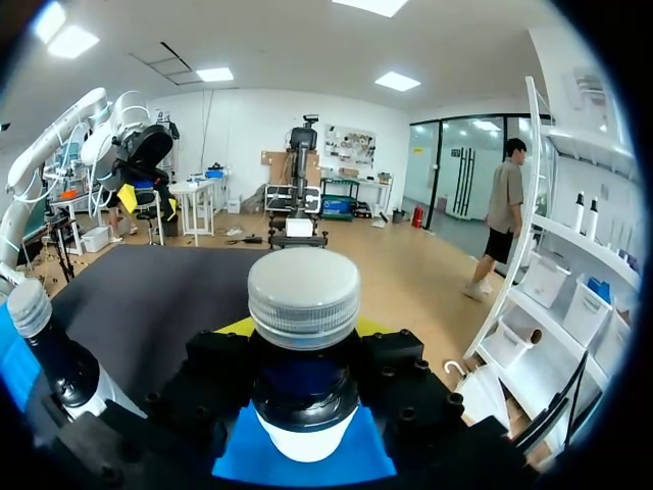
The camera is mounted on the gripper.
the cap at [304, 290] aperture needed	42 mm
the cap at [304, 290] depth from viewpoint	74 mm
